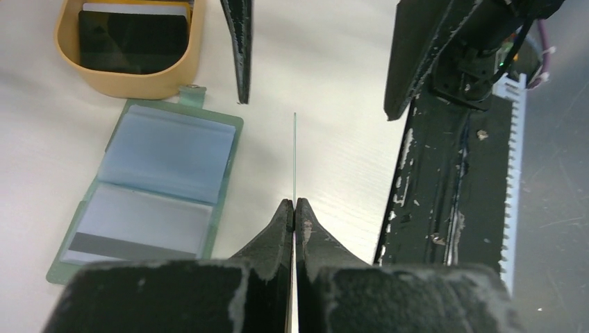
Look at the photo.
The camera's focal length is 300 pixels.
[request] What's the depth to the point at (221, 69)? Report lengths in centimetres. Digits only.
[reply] 29.2
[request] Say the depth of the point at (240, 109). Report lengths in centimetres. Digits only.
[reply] 28.2
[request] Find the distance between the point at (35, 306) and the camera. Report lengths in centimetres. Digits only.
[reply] 20.7
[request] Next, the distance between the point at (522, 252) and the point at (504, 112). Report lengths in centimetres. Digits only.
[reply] 15.4
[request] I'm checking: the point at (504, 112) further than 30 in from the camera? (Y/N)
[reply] N
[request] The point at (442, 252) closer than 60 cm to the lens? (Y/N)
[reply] Y
